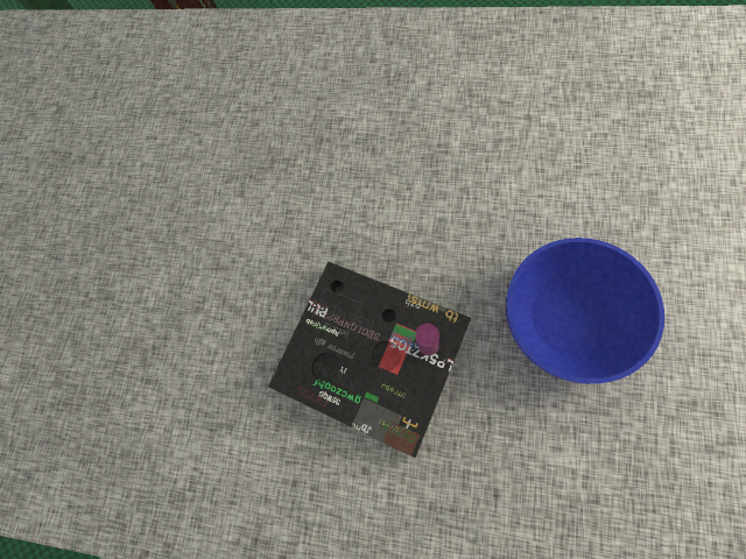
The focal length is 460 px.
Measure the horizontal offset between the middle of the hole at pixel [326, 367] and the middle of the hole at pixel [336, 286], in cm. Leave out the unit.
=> 7.2
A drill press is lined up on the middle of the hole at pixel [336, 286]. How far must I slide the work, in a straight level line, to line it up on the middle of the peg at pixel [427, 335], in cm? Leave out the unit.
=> 9.6
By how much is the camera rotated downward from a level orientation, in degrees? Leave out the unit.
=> 72
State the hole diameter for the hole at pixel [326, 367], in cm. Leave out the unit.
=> 2.6
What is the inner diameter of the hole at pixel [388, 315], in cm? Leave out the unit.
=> 1.2
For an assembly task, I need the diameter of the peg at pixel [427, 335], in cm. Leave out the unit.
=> 1.7
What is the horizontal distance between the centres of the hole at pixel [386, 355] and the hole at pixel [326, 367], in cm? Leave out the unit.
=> 5.2
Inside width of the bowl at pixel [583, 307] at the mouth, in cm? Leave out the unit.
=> 10.8
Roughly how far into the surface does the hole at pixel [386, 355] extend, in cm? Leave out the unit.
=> 0.4
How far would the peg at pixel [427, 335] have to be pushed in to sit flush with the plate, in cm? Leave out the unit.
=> 5.2
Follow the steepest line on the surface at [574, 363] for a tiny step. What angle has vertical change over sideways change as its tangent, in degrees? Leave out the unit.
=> 43
